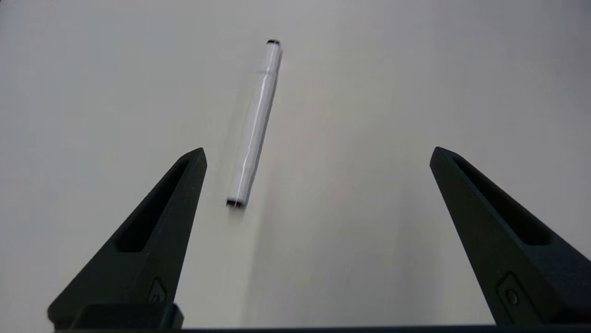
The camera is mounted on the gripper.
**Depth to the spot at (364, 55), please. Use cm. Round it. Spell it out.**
twenty-eight centimetres

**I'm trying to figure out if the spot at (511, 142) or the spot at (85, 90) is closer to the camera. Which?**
the spot at (511, 142)

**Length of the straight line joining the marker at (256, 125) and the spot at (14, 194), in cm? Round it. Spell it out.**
twenty-two centimetres

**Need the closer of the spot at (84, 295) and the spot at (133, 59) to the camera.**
the spot at (84, 295)

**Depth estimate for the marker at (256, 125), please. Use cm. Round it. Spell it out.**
twenty-five centimetres

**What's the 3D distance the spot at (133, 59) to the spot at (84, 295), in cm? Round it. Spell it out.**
twenty-nine centimetres

